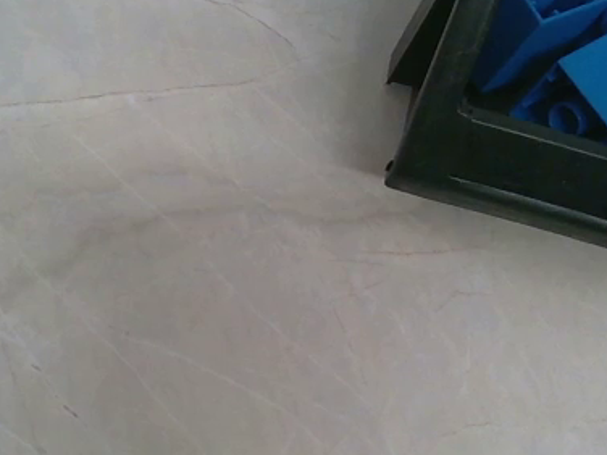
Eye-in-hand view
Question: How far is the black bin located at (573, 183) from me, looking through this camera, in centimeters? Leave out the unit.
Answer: 18.2

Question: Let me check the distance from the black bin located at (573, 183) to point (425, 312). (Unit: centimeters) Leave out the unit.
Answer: 5.8

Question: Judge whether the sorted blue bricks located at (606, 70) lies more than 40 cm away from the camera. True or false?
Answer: false

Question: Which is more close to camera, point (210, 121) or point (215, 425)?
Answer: point (215, 425)

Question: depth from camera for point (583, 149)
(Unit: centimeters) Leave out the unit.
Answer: 17.9

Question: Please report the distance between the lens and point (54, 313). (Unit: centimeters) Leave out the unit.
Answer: 17.6

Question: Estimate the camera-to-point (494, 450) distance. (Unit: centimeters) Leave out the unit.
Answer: 19.0

